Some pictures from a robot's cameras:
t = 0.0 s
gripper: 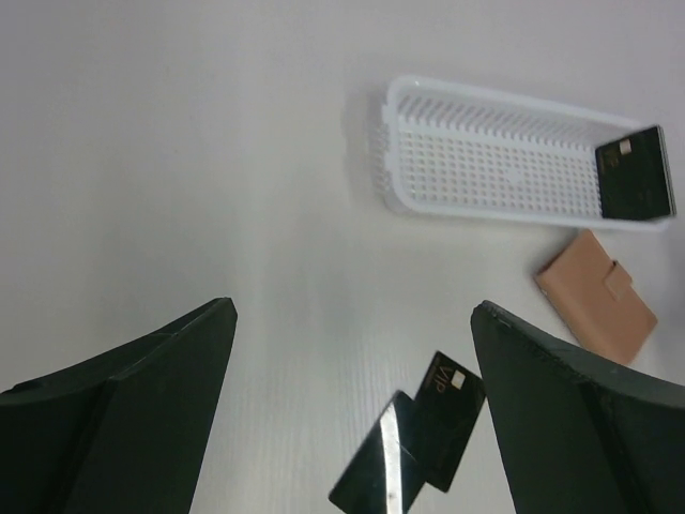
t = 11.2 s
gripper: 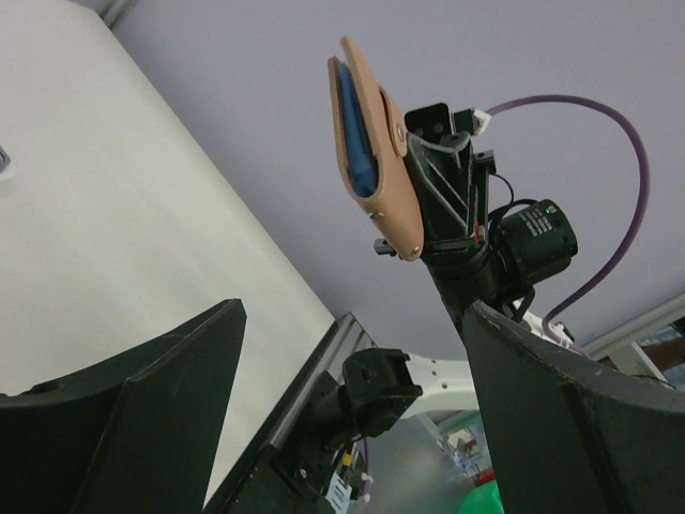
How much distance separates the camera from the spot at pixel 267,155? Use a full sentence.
As far as I can tell, the spot at pixel 267,155 is 0.79 m from the camera.
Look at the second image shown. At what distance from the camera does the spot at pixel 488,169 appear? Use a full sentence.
The spot at pixel 488,169 has a depth from the camera of 0.32 m.
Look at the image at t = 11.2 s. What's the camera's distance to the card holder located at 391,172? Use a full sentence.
Relative to the camera, the card holder located at 391,172 sits at a depth of 0.19 m.
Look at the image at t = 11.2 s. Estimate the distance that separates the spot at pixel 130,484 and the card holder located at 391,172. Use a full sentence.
In the real scene, the spot at pixel 130,484 and the card holder located at 391,172 are separated by 0.15 m, point to point.
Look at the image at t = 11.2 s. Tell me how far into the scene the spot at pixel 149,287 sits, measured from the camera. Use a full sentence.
The spot at pixel 149,287 appears at a camera distance of 0.47 m.
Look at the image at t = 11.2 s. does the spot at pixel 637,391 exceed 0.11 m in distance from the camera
No
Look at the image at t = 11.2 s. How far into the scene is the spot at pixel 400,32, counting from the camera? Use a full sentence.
The spot at pixel 400,32 has a depth from the camera of 0.69 m.
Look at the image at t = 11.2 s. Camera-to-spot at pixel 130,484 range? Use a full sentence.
Looking through the camera, the spot at pixel 130,484 is about 0.08 m away.
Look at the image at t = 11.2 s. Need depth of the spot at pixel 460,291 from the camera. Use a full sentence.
The estimated depth of the spot at pixel 460,291 from the camera is 0.36 m.
